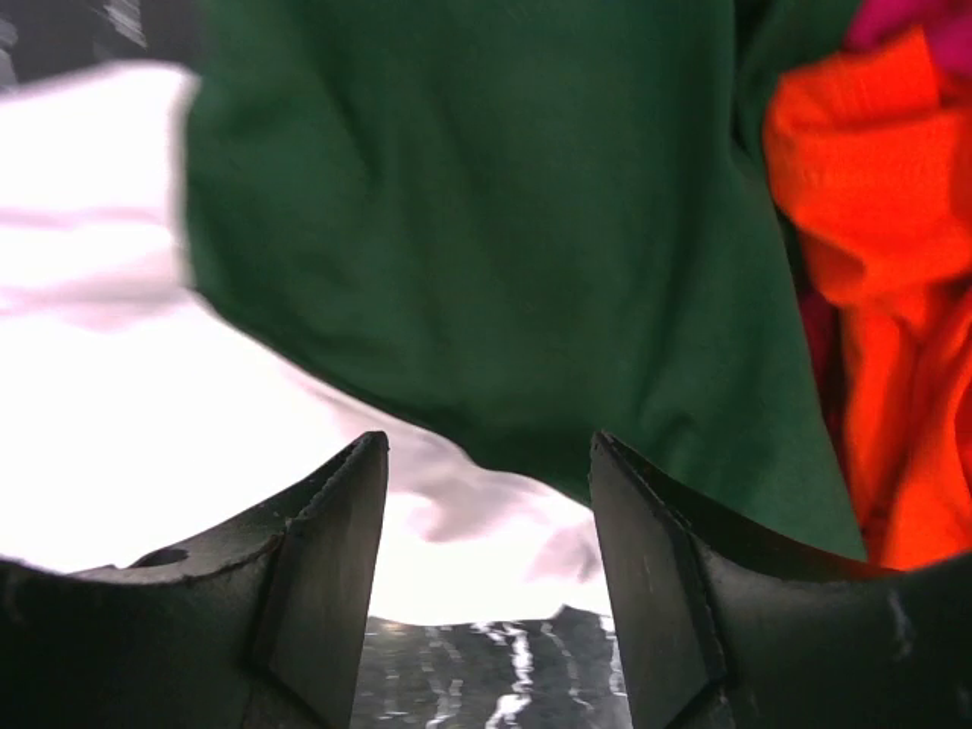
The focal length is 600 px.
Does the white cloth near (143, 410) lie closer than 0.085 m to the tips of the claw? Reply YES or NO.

NO.

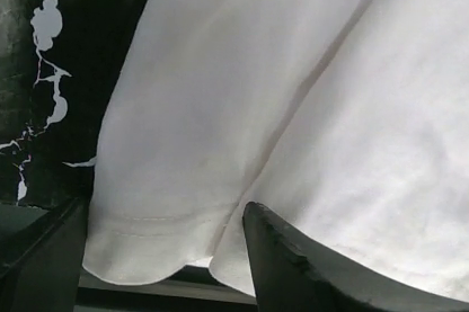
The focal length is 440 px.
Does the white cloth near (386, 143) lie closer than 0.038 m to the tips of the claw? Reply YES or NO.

NO.

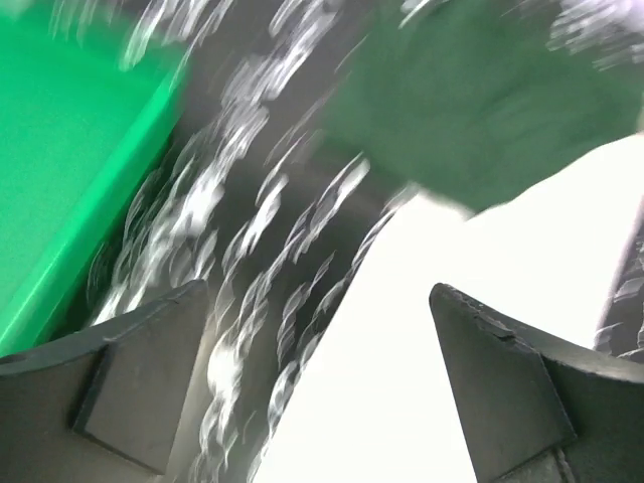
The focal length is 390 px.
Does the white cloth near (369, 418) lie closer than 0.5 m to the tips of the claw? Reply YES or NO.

YES.

